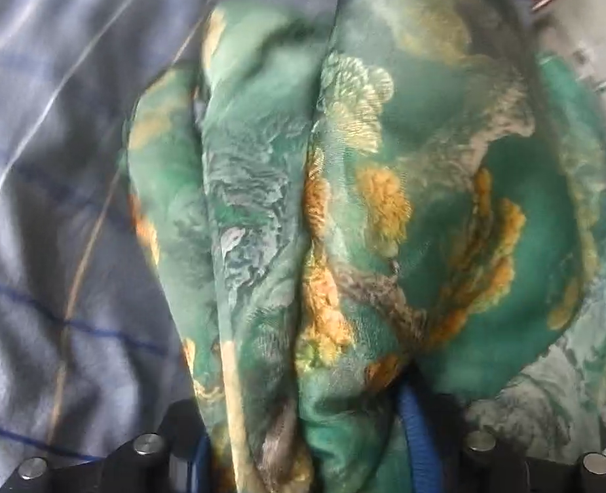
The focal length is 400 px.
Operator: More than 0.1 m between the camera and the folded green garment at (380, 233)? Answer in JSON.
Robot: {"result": false}
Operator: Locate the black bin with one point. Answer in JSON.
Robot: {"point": null}
